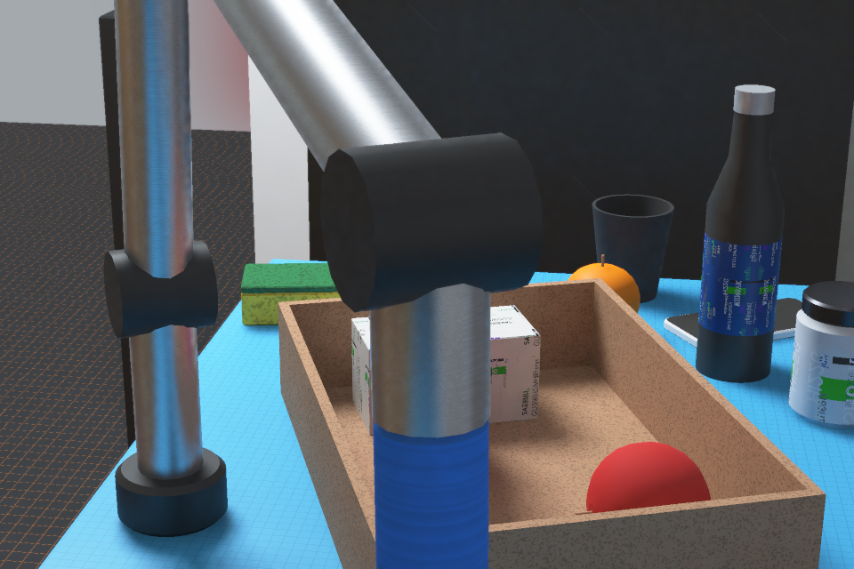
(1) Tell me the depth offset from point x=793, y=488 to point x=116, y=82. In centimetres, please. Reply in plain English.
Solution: Just about 195.9 cm.
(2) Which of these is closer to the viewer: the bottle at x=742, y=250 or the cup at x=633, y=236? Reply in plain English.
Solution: The bottle is in front.
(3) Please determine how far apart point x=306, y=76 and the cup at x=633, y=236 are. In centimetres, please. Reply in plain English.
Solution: I'd say 80.4 cm.
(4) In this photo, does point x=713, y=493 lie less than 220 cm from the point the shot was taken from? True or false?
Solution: true
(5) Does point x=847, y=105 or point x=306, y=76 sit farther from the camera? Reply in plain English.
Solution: I'd go with point x=847, y=105.
